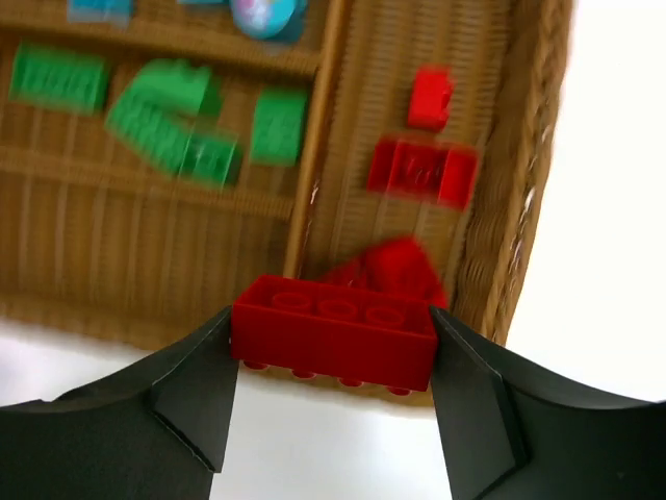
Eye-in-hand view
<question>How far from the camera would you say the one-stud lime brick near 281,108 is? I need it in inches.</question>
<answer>Around 10.5 inches.</answer>
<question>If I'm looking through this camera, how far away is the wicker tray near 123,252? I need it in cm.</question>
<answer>Around 30.0 centimetres.</answer>
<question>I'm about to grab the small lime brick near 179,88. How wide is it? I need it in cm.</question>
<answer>Around 3.1 centimetres.</answer>
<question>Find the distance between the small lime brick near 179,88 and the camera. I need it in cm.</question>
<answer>Around 25.6 centimetres.</answer>
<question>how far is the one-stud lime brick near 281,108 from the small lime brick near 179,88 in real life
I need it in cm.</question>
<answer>Around 6.5 centimetres.</answer>
